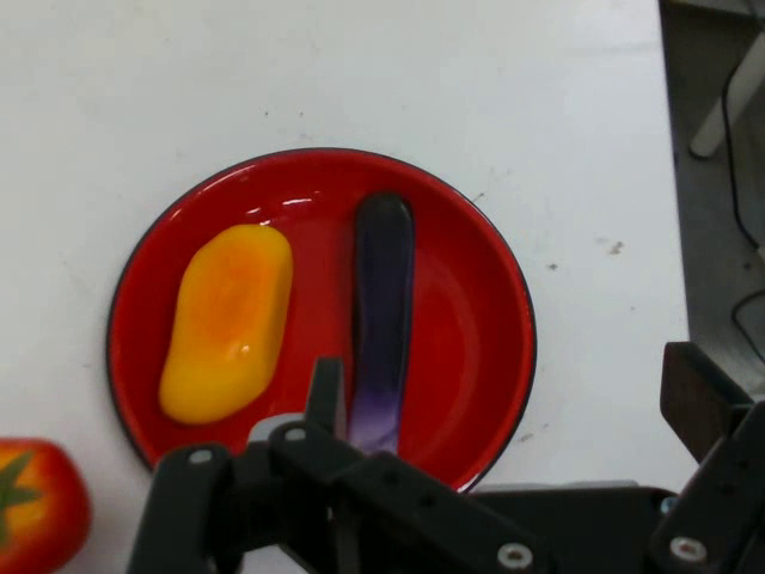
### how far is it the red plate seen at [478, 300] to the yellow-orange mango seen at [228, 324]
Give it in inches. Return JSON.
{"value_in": 6.3}

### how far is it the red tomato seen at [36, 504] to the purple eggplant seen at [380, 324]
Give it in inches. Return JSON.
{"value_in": 7.6}

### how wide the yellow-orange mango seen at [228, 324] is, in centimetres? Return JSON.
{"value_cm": 6.1}

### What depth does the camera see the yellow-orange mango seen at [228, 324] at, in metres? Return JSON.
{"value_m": 0.393}

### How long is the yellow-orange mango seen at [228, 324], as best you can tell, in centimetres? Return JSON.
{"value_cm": 11.8}

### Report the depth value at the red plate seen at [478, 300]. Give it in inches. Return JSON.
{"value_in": 18.0}

